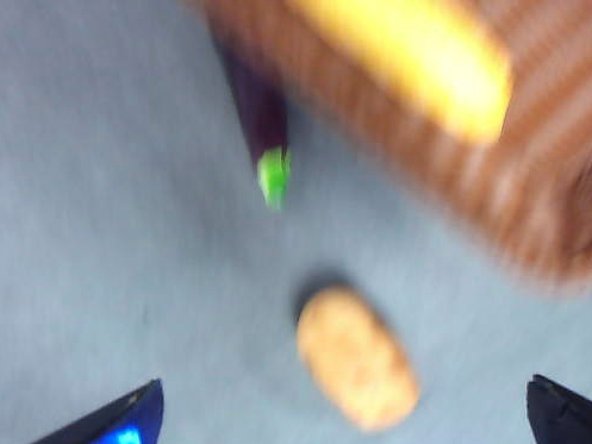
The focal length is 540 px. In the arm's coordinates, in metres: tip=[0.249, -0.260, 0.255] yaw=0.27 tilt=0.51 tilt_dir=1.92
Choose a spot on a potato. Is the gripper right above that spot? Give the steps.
Potato: pixel (356, 375)
Spot straight below the gripper: (362, 381)
Offset right in the picture ≈ -0.003 m
Offset up in the picture ≈ 0.004 m
Picture right, in the arm's axes = (cos(yaw), sin(yaw)) = (cos(0.27), sin(0.27)) = (0.964, 0.267)
Picture up, in the arm's axes = (-sin(yaw), cos(yaw)) = (-0.267, 0.964)
Move = offset right · picture right + offset up · picture up = -0.003 · (0.964, 0.267) + 0.004 · (-0.267, 0.964) = (-0.004, 0.003) m
Target = tip + move = (0.249, -0.260) + (-0.004, 0.003) = (0.245, -0.257) m
Distance to move = √((-0.004)² + 0.003²) = 0.005 m
Lined up (within 0.02 m)? 0.005 < 0.02, so yes
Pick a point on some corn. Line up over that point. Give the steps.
Corn: pixel (416, 54)
Spot straight below the gripper: (362, 381)
Offset right in the picture ≈ 0.027 m
Offset up in the picture ≈ 0.135 m
Picture right, in the arm's axes = (cos(yaw), sin(yaw)) = (cos(0.27), sin(0.27)) = (0.964, 0.267)
Picture up, in the arm's axes = (-sin(yaw), cos(yaw)) = (-0.267, 0.964)
Move = offset right · picture right + offset up · picture up = 0.027 · (0.964, 0.267) + 0.135 · (-0.267, 0.964) = (-0.010, 0.137) m
Target = tip + move = (0.249, -0.260) + (-0.010, 0.137) = (0.239, -0.123) m
Distance to move = √((-0.010)² + 0.137²) = 0.137 m
Already lined up (within 0.02 m)? 0.137 ≥ 0.02, so no
